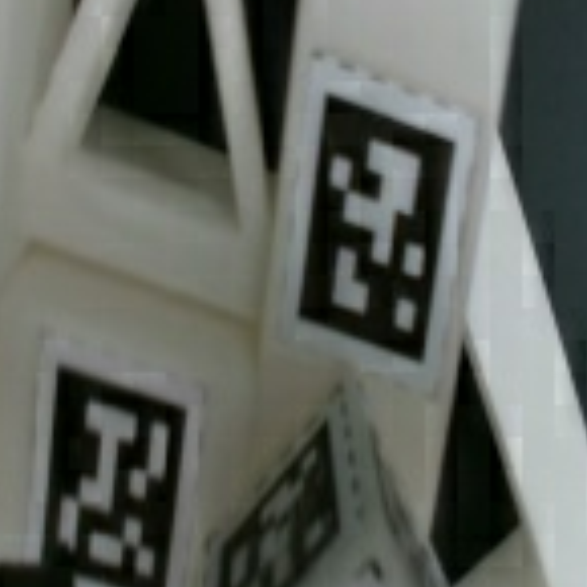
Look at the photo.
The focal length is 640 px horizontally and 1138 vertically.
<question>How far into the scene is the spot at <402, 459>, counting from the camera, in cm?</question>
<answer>10 centimeters.</answer>
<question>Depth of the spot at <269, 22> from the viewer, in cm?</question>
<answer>19 centimeters.</answer>
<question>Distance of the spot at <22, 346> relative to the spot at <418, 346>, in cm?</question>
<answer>6 centimeters.</answer>
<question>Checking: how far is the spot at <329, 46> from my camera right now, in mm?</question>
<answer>89 millimeters.</answer>
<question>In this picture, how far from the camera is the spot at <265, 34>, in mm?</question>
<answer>188 millimeters.</answer>
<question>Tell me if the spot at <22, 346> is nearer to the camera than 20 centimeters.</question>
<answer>Yes.</answer>
